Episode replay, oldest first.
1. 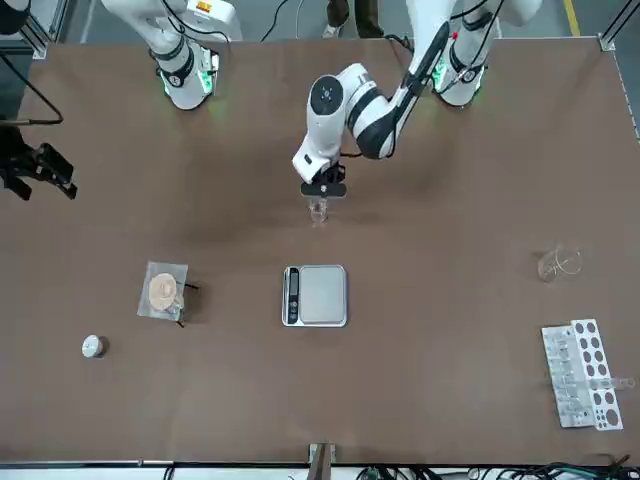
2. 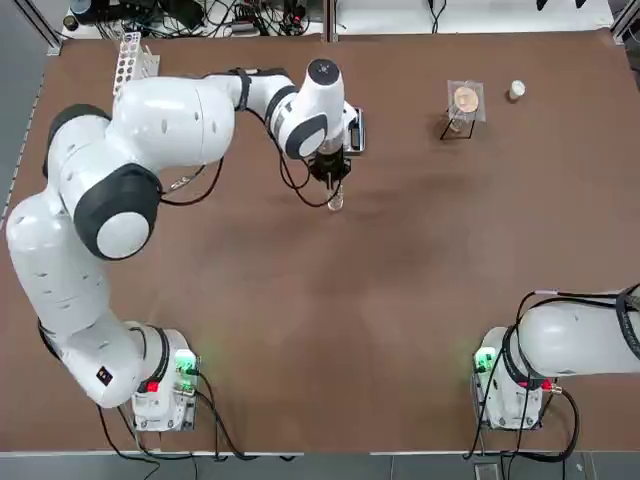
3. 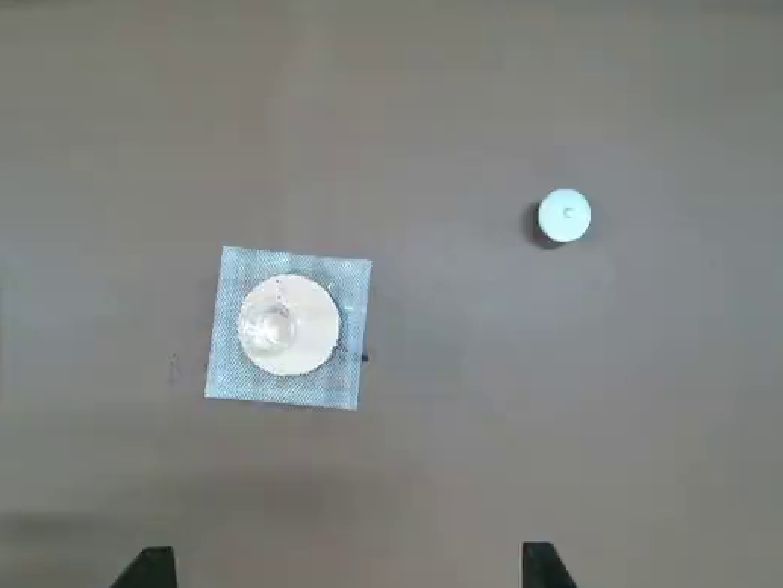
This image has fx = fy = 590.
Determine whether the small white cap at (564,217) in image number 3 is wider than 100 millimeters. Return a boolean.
false
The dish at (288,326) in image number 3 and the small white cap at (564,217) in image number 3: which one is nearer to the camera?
dish
